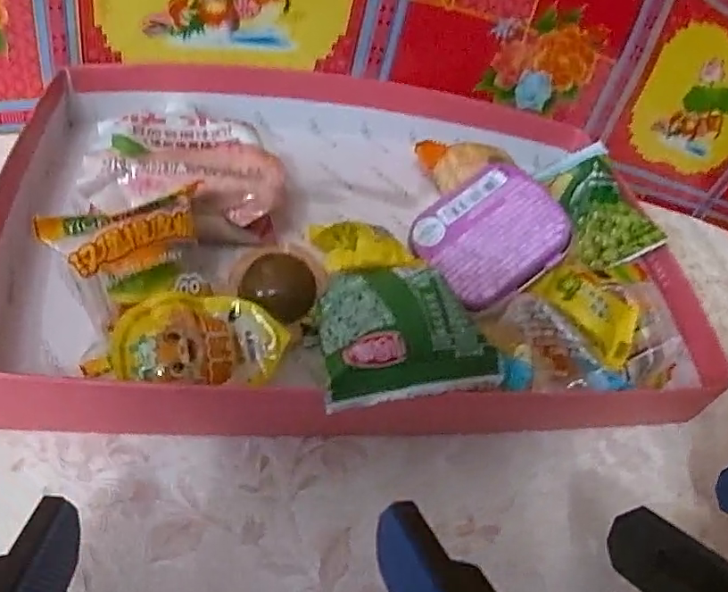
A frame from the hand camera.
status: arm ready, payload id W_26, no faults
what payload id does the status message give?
W_26

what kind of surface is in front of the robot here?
it's a pale cloth with a faint floral pattern.

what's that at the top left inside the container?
a white and pink plastic snack packet

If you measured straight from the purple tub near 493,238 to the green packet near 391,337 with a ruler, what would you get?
About 8.0 centimetres.

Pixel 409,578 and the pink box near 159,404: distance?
roughly 7.5 centimetres

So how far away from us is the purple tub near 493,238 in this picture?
The depth is 19.8 centimetres.

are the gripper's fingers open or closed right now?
the gripper is open, with its fingers spread apart.

